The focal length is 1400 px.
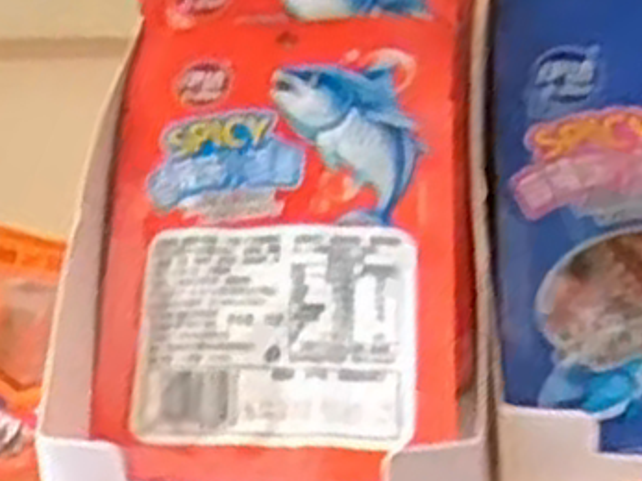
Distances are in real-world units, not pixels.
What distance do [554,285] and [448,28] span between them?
0.098 metres

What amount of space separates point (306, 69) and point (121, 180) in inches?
2.93

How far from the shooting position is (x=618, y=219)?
0.464 metres

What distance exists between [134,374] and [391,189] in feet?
0.335

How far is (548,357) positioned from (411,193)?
2.63 inches

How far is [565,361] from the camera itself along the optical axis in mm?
444

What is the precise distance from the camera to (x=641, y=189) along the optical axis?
0.470 metres

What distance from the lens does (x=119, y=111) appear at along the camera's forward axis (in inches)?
19.12

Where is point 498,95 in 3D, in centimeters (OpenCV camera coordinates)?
(6.2, -5.1, 49.9)

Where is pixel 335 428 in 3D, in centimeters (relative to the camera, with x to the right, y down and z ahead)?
(0.4, 5.7, 43.5)

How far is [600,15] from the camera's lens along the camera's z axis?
50.5 centimetres

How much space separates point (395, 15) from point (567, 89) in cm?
6.5

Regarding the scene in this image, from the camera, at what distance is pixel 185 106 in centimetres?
48.4

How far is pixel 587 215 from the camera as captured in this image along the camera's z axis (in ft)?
1.536

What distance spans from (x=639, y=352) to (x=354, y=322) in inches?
3.38

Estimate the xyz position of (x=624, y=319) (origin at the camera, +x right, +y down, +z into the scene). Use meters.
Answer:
(0.092, 0.024, 0.447)

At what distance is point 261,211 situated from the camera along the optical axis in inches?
18.06

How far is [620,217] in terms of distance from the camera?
464 millimetres
